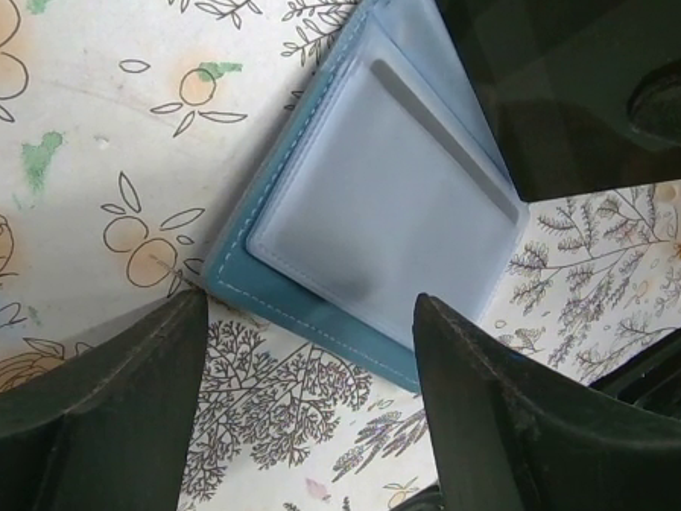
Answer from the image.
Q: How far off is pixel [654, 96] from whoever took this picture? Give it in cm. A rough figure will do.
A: 15 cm
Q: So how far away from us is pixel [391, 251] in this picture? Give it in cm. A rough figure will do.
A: 17 cm
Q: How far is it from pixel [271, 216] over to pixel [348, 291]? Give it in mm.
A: 35 mm
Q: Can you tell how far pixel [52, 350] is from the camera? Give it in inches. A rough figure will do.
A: 5 in
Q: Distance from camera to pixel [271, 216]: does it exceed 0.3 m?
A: no
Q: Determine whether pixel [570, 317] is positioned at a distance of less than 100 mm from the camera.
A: no
